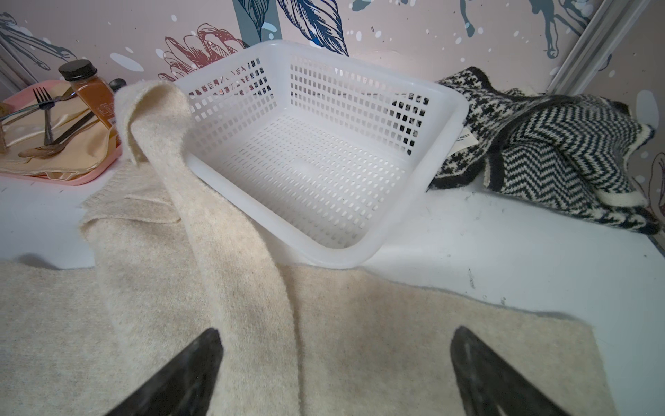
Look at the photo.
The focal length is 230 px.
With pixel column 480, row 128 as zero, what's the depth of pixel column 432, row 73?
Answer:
Roughly 15.9cm farther from the camera.
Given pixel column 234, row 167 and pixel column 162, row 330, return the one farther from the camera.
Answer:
Pixel column 234, row 167 is farther.
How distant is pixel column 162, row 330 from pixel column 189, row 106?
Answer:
23.7cm
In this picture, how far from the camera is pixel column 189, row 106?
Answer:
That's 28.9cm.
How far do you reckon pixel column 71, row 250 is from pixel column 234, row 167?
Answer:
Best guess: 21.4cm.
